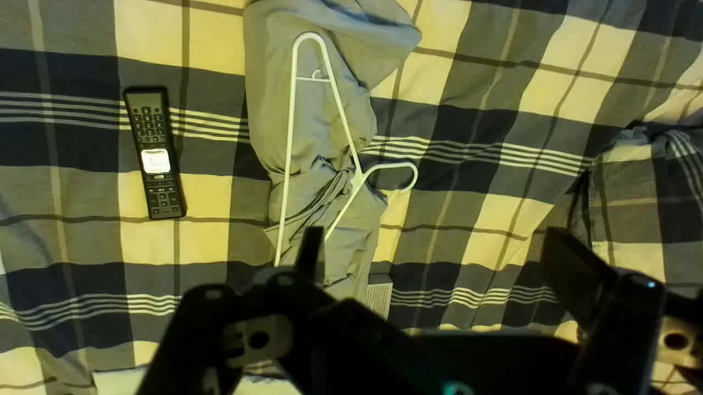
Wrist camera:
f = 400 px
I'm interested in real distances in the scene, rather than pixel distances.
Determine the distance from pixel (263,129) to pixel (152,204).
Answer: 20.7 centimetres
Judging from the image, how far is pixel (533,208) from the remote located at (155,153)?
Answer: 65.8 centimetres
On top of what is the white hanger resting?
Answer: The white hanger is resting on a crumpled grey cloth.
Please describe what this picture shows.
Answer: The picture shows a plaid bedspread with a remote control, a white clothes hanger and a crumpled grey cloth lying on it, with dark gripper parts visible along the bottom edge.
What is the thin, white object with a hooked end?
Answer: A clothes hanger
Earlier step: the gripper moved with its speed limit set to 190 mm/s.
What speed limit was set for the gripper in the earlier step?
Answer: The speed limit was set to 190 mm/s.
